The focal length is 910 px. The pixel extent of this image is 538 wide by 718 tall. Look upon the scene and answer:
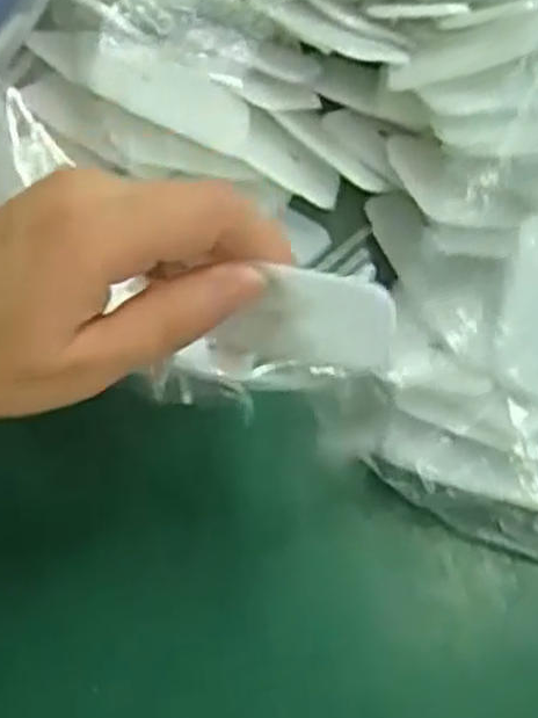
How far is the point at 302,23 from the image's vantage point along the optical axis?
388mm

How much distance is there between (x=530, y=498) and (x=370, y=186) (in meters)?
0.14

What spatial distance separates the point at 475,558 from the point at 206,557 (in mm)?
95

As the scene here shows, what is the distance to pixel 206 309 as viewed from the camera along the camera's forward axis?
254mm

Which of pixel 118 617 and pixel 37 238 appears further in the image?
pixel 118 617

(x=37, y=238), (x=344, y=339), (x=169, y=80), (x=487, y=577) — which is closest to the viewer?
(x=37, y=238)

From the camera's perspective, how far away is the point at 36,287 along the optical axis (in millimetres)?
231

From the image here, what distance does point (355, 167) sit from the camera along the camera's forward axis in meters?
0.39

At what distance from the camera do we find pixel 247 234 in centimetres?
25.2

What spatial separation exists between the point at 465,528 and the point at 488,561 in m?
0.01

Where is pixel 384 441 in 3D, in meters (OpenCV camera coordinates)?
(0.040, 0.029, 0.323)

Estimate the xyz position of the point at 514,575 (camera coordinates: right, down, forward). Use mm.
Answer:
(85, 76, 321)

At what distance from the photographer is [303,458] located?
0.33 metres

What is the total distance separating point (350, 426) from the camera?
1.057 ft

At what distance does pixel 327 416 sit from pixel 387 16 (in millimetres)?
173

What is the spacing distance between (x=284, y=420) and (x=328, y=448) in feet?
0.06

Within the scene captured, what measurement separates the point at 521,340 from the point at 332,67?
15.4 cm

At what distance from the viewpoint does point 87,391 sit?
0.25 meters

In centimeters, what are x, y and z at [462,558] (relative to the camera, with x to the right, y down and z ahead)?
(6.8, 7.1, 32.4)

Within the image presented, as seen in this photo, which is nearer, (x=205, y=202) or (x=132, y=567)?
(x=205, y=202)

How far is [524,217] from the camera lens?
34.6 centimetres

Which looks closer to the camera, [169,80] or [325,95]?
[169,80]

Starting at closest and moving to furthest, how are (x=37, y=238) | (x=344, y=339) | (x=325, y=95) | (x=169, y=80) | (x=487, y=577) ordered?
(x=37, y=238) → (x=344, y=339) → (x=487, y=577) → (x=169, y=80) → (x=325, y=95)
